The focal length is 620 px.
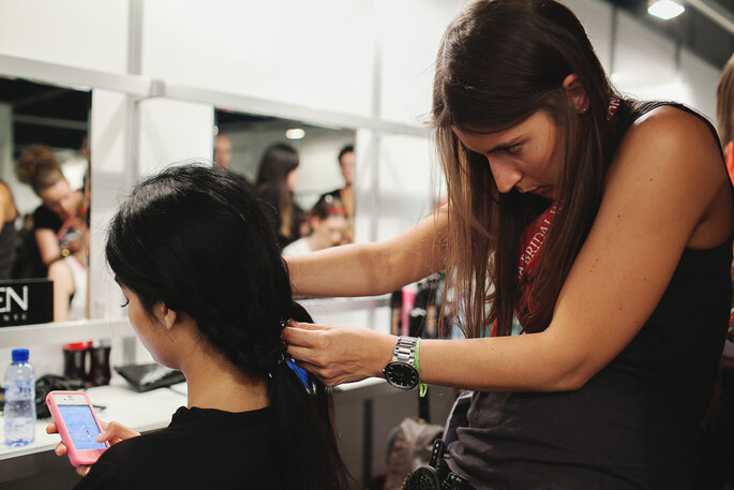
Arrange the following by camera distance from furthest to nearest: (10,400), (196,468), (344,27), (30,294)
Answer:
(344,27), (30,294), (10,400), (196,468)

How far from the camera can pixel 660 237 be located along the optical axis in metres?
0.97

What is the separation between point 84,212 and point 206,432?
4.37 feet

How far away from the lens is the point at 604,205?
1.03 meters

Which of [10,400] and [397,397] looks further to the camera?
[397,397]

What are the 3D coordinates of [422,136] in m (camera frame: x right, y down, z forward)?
(0.27, -0.53, 3.04)

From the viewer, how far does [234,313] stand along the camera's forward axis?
1.03m

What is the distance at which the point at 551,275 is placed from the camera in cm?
110

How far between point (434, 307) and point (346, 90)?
1104mm

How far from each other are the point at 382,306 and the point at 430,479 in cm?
175

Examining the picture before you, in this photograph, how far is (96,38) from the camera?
2.13 m

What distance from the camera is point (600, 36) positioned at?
13.6 feet

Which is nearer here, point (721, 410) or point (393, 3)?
point (721, 410)

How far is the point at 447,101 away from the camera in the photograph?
107cm

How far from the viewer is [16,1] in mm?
1934

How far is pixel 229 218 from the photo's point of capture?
1.00 metres

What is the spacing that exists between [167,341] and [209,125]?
1477 mm

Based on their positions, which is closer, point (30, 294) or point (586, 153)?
point (586, 153)

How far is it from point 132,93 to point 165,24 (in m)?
0.43

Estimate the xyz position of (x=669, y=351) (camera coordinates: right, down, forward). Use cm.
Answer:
(50, 18, 103)

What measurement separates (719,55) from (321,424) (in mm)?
5596

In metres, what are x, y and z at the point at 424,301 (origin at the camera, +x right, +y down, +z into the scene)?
(0.26, 0.25, 2.78)

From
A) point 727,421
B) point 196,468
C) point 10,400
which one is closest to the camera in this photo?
point 196,468
